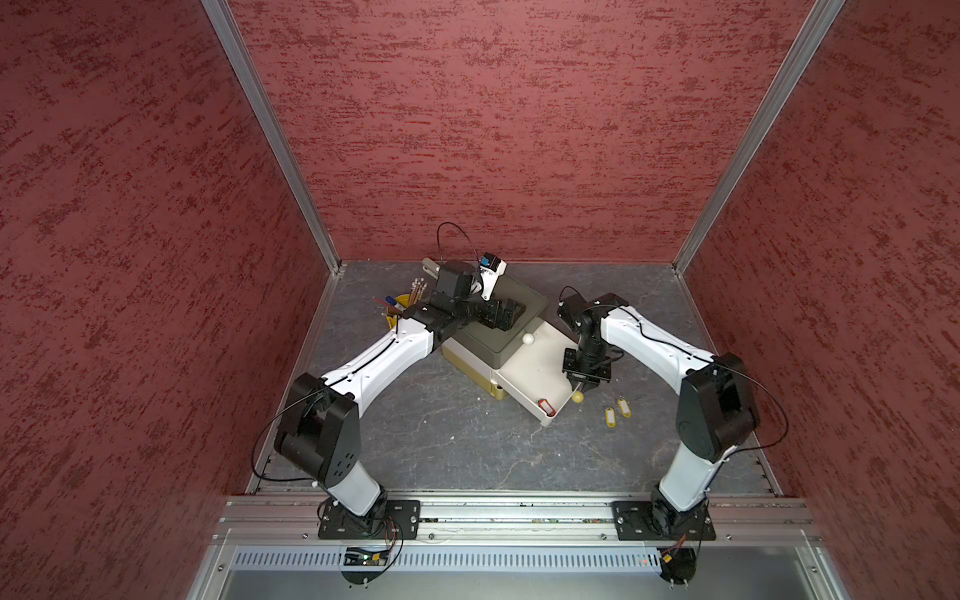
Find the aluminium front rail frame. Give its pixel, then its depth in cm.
(760, 523), 77.5 cm
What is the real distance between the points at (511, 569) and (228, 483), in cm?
62.2
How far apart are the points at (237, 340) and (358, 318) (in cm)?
33.5
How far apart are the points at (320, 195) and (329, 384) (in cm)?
78.0
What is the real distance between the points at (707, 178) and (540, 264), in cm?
54.2
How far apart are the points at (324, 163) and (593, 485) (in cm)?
105.2
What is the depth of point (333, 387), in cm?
46.5
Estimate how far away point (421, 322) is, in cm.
60.4
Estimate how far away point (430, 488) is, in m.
0.81
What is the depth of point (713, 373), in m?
0.52
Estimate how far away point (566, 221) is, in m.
1.13
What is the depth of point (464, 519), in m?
0.77
